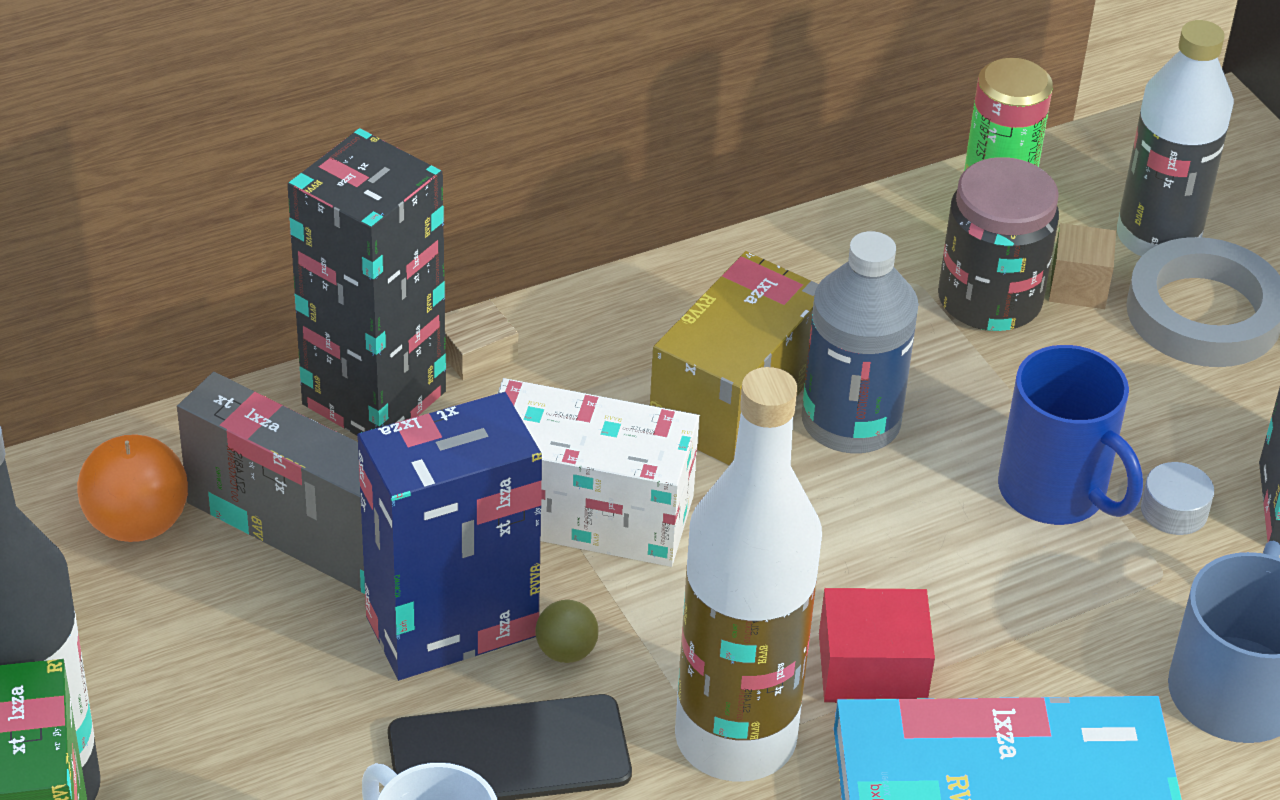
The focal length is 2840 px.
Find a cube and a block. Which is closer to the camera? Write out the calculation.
Cube: pixel (1082, 266), depth: about 202.5 cm
Block: pixel (876, 644), depth: about 175.8 cm
Comparison: 175.8 < 202.5
Closer to the camera: block
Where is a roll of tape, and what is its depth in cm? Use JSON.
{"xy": [1193, 334], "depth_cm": 199.8}
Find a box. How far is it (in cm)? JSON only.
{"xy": [274, 476], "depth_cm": 180.4}
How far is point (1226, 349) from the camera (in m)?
2.00
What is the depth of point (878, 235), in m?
1.86
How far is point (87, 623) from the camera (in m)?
1.80
